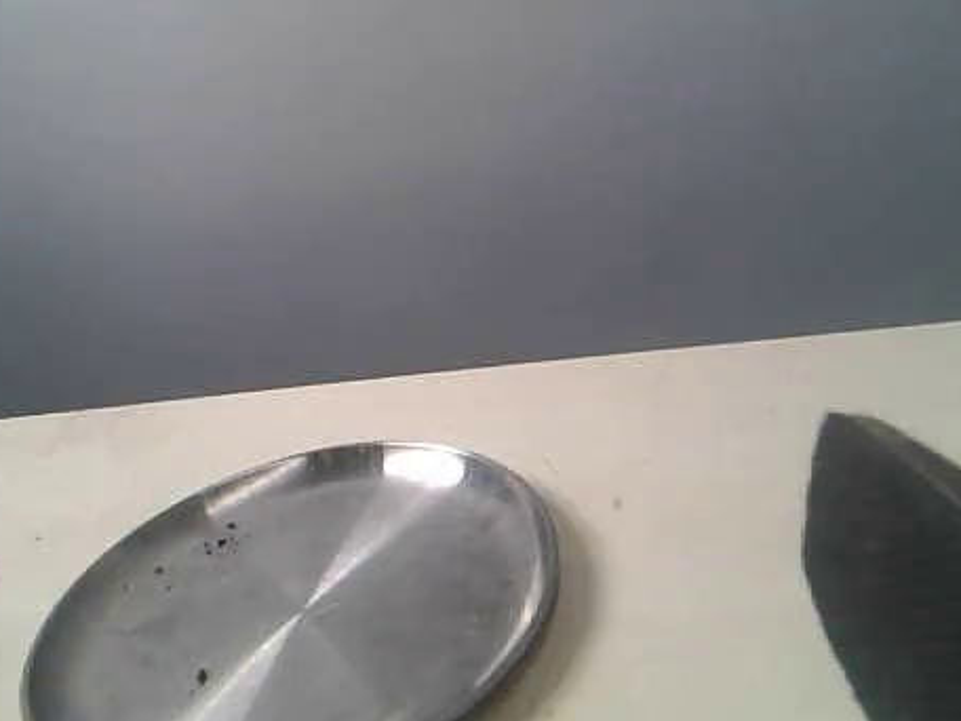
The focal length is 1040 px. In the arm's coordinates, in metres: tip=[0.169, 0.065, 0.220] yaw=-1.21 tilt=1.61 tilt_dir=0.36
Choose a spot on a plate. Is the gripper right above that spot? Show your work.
Plate: at (291, 610)
Where the gripper would land: below the image
Gap right in the image: about -0.109 m
Gap up in the image: about 0.302 m
Image right, in the arm's axes = (cos(yaw), sin(yaw)) = (cos(-1.21), sin(-1.21)) = (0.353, -0.936)
Image up, in the arm's axes = (-sin(yaw), cos(yaw)) = (0.936, 0.353)
Move = gap right * image right + gap up * image up = -0.109 * (0.353, -0.936) + 0.302 * (0.936, 0.353) = (0.244, 0.209) m
New position = tip + move = (0.169, 0.065) + (0.244, 0.209) = (0.413, 0.274) m
Distance to move = sqrt(0.244^2 + 0.209^2) = 0.321 m
Lined up (within 0.02 m)? 0.321 >= 0.02, so no
